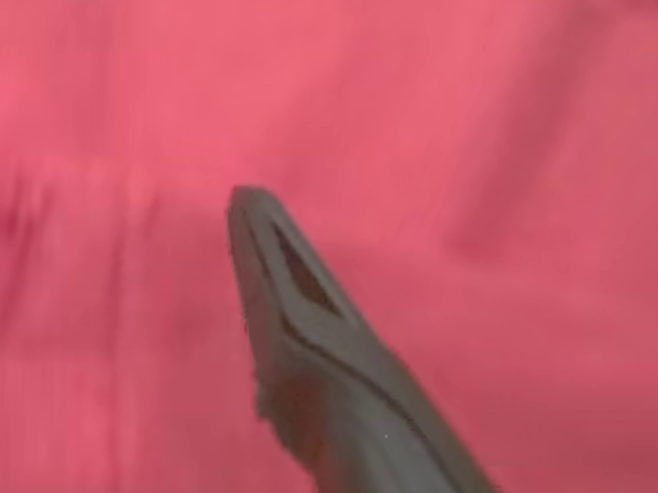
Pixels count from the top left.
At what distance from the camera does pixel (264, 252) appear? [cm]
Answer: about 9.5 centimetres
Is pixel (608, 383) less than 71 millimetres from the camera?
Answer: no
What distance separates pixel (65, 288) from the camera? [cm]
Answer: about 11.6 centimetres
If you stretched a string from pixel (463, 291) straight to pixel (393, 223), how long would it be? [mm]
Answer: about 17 millimetres
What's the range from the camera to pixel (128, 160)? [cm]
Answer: about 13.7 centimetres
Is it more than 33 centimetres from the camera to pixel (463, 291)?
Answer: no
